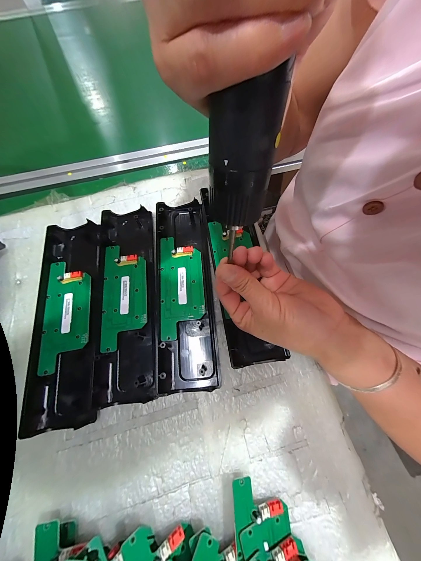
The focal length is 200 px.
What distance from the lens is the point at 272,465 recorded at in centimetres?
19.9

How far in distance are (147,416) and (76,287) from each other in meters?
0.178

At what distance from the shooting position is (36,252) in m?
0.285

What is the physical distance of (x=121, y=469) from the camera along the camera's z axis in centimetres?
20.0

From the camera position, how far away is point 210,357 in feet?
0.757

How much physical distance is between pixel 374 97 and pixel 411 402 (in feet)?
0.754

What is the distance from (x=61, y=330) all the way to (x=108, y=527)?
0.196 metres

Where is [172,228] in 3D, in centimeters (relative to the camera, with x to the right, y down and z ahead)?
(-5.5, -7.4, 28.9)

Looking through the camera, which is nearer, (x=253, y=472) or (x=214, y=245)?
(x=253, y=472)

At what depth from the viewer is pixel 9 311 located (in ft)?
0.856

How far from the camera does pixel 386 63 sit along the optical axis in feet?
0.397

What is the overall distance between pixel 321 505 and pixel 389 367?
5.84 inches

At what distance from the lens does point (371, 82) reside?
0.420 feet

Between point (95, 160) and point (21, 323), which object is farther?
point (95, 160)

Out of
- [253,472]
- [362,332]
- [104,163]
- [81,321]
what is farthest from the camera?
[104,163]

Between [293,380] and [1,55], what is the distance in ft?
3.943

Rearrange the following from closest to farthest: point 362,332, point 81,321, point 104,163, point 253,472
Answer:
point 362,332 → point 253,472 → point 81,321 → point 104,163

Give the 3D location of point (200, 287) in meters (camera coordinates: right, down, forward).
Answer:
(-0.012, 0.009, 0.255)

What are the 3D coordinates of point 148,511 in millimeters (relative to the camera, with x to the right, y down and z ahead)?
(-59, 219, 189)

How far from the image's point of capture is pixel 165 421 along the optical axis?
0.214 metres

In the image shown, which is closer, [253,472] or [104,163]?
[253,472]

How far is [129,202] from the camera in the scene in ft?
1.033

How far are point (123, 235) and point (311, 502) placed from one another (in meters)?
0.369
